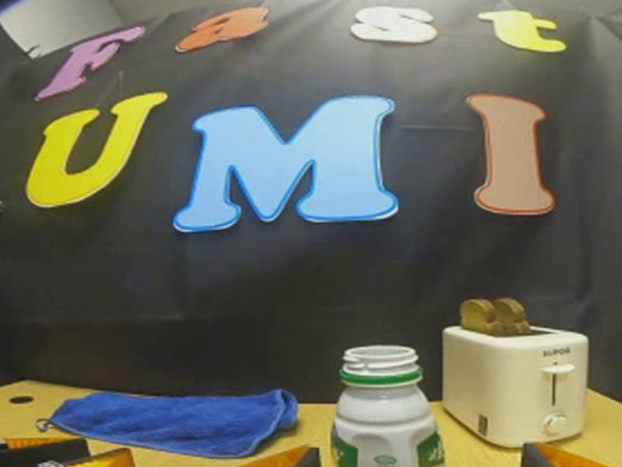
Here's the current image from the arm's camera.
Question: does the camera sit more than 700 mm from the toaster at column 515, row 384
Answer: No.

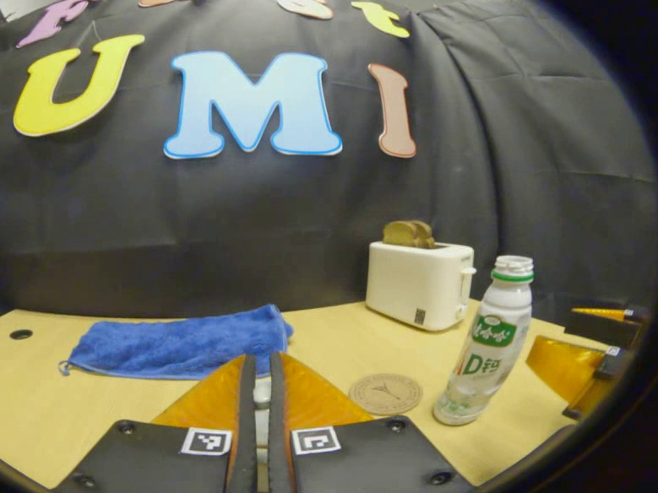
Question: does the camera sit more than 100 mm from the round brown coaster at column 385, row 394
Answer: Yes.

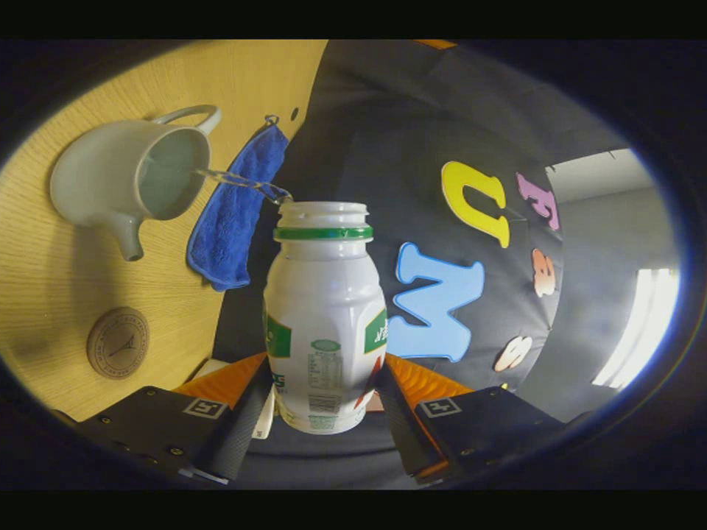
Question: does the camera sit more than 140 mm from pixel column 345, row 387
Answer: No.

